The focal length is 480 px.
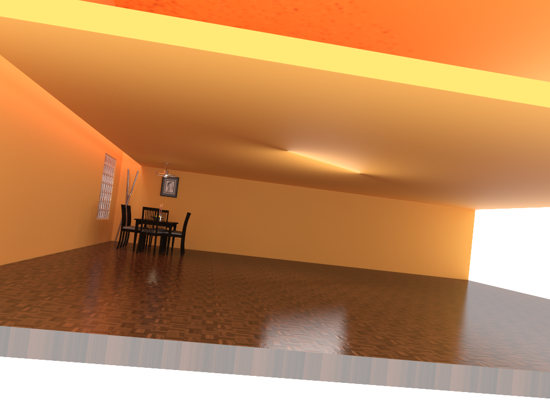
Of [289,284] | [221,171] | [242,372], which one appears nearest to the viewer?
[242,372]

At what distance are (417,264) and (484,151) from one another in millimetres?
7033

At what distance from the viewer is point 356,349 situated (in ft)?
10.1

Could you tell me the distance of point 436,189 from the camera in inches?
328

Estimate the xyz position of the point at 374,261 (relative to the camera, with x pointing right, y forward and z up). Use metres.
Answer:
(2.34, 11.23, -1.28)

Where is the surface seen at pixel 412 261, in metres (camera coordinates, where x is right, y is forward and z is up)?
(3.29, 11.36, -1.31)

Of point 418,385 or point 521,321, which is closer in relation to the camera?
point 418,385

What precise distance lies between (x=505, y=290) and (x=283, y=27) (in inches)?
267

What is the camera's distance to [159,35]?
2.80 meters

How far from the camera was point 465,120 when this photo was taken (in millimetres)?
3694

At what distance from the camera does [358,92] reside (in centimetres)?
331

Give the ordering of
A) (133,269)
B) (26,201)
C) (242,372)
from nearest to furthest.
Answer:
(242,372) < (26,201) < (133,269)

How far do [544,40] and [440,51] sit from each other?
1.63m

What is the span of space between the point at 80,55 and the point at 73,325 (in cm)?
177

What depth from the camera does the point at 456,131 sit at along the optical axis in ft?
13.3

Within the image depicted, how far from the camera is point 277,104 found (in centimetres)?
389

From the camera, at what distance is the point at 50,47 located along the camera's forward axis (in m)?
3.11

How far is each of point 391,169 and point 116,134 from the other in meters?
3.82

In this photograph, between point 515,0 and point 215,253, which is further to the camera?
point 215,253

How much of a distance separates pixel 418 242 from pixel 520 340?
738cm

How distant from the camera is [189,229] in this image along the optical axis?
1065 centimetres

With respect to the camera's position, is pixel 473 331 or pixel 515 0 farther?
pixel 515 0

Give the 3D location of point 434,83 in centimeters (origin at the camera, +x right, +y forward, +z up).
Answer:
(101, 303, 78)
